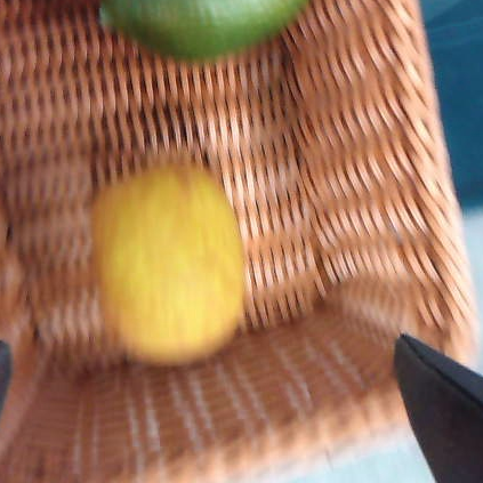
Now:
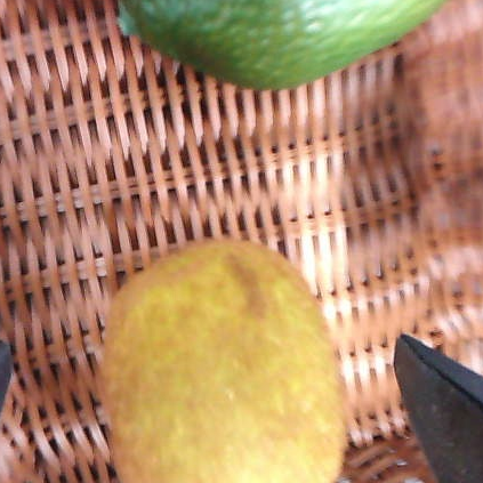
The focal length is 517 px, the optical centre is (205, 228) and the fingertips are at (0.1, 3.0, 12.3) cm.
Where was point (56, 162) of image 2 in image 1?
[53, 118]
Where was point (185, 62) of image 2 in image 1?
[142, 46]
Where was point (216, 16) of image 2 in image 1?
[161, 14]
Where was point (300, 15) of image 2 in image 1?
[211, 14]
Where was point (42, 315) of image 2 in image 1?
[42, 230]
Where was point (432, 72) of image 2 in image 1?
[302, 62]
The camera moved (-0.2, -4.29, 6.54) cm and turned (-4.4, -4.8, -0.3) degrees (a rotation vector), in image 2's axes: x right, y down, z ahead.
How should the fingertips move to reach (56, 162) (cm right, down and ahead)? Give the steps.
In image 1: (53, 118)
Lens distortion: small
Corrected for the turn = (53, 118) rotated by (4.4, 4.8, 0.3) degrees = (97, 78)
Shift in y = 78 - 162 = -84 px
Pixels from centre = 78 - 228 = -150 px
Depth = (focal length * move down - pixels from centre * move ahead) / shift = (517 * (-4.29) - (-150) * 6.54) / (-84) = (-2217.93 - (-981)) / (-84) = -1236.93 / (-84) = 14.7 cm
Right of the camera = (x - centre x) * depth / focal length = (56 - 205) * 14.7 / 517 = -4.2 cm
Down from the camera = (y - centre y) * depth / focal length = (162 - 228) * 14.7 / 517 = -1.9 cm
Offset = (right, down, depth) - fingertips = (-4.2, -1.9, 14.7) - (0.1, 3.0, 12.3) = (-4.3, -4.9, 2.4) cm
Would closing now pinch that exact spot? no
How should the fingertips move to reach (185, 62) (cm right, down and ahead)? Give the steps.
In image 1: (142, 46)
Lens distortion: small
Corrected for the turn = (142, 46) rotated by (4.4, 4.8, 0.3) degrees = (185, 1)
Shift in y = 1 - 62 = -61 px
Pixels from centre = 1 - 228 = -227 px
Depth = (focal length * move down - pixels from centre * move ahead) / shift = (517 * (-4.29) - (-227) * 6.54) / (-61) = (-2217.93 - (-1484.58)) / (-61) = -733.35 / (-61) = 12.0 cm
Right of the camera = (x - centre x) * depth / focal length = (185 - 205) * 12.0 / 517 = -0.5 cm
Down from the camera = (y - centre y) * depth / focal length = (62 - 228) * 12.0 / 517 = -3.9 cm
Offset = (right, down, depth) - fingertips = (-0.5, -3.9, 12.0) - (0.1, 3.0, 12.3) = (-0.6, -6.9, -0.3) cm
Would closing now pinch that exact spot? no
